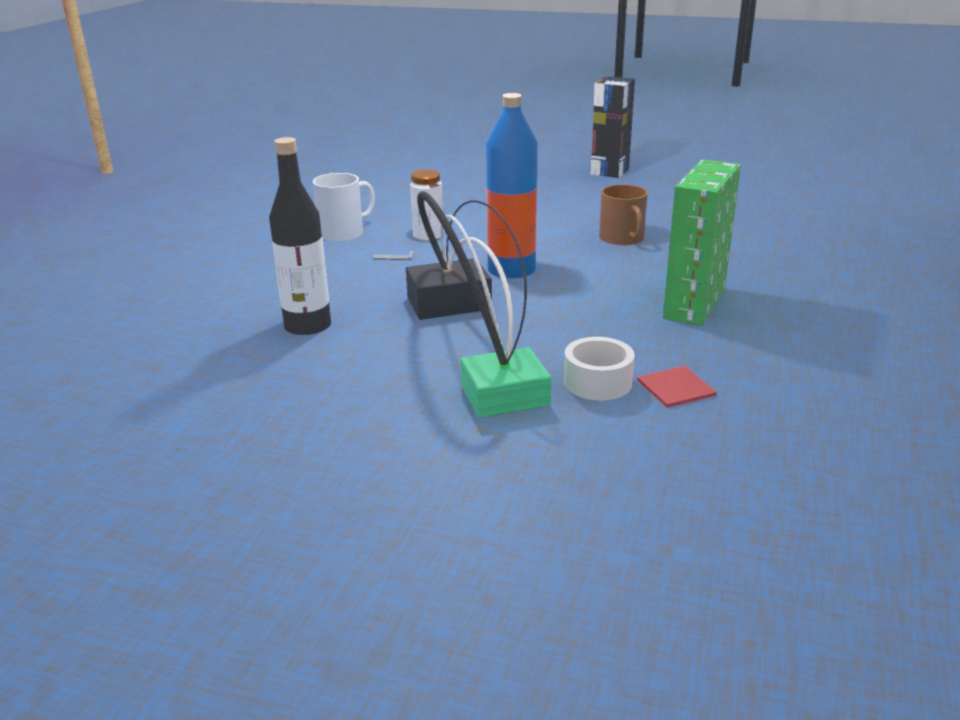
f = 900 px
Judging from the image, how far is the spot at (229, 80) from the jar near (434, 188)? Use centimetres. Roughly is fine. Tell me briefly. Close to 169 centimetres.
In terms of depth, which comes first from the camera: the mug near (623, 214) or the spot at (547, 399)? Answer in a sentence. The spot at (547, 399) is nearer the lens.
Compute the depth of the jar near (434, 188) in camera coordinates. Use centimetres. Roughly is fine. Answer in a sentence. The jar near (434, 188) sits about 171 centimetres away.
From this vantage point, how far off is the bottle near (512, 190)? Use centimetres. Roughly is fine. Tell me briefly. Looks like 152 centimetres.
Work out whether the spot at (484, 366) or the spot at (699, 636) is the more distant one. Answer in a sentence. I think the spot at (484, 366).
